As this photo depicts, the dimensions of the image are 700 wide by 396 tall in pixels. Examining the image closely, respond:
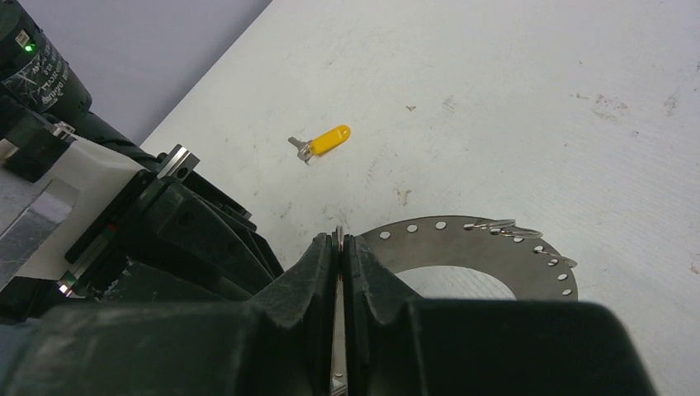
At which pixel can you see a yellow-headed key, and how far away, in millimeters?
(326,140), 384 millimeters

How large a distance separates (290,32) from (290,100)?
15.8cm

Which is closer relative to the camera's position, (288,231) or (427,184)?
(427,184)

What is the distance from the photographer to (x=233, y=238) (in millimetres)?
179

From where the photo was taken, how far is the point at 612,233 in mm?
215

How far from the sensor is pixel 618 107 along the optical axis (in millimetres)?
247

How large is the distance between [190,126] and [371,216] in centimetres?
41.6

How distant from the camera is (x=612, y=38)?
0.273 meters

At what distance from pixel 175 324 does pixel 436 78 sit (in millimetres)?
358

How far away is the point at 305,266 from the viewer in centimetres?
10.3

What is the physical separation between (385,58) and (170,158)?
303mm

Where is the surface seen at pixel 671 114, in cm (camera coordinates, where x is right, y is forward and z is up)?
(20.9, 22.8, 5.4)

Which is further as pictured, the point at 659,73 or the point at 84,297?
the point at 659,73

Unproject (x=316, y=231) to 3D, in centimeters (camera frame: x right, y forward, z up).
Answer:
(-2.9, 34.2, -3.2)

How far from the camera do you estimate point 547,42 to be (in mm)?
302

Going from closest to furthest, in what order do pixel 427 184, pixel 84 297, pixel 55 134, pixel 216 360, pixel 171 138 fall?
pixel 216 360, pixel 55 134, pixel 84 297, pixel 427 184, pixel 171 138

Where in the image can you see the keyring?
(462, 248)

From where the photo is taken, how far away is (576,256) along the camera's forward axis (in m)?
0.220

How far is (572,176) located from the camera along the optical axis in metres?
0.242
